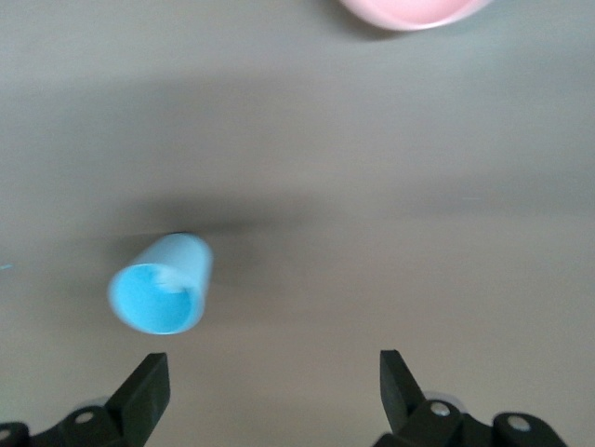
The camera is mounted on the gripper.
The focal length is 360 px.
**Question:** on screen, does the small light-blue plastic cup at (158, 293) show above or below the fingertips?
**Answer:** Above

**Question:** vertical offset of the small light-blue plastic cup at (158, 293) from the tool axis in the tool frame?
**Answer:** Down by 0.028 metres

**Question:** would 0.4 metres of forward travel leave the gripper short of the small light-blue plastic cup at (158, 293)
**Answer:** No

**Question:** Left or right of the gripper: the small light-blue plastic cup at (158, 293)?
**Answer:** left

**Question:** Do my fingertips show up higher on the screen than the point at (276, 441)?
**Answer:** Yes

